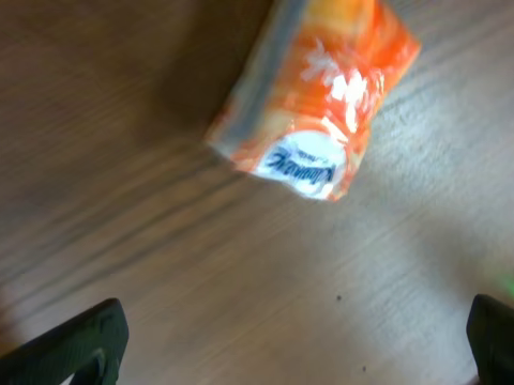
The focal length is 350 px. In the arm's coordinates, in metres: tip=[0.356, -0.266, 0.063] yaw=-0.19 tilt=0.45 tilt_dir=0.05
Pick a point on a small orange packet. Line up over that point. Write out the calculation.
Small orange packet: pixel (337, 48)
Going straight down, the gripper lands at: (230, 218)
Offset right in the image ≈ 0.030 m
Offset up in the image ≈ 0.070 m
Image right, in the arm's axes = (cos(yaw), sin(yaw)) = (cos(-0.19), sin(-0.19)) = (0.982, -0.189)
Image up, in the arm's axes = (-sin(yaw), cos(yaw)) = (0.189, 0.982)
Move = offset right × image right + offset up × image up = 0.030 × (0.982, -0.189) + 0.070 × (0.189, 0.982) = (0.043, 0.063) m
New position = tip + move = (0.356, -0.266) + (0.043, 0.063) = (0.399, -0.203) m
Distance to move = √(0.043² + 0.063²) = 0.076 m
Lined up before the move (within 0.02 m)? 0.076 ≥ 0.02, so no
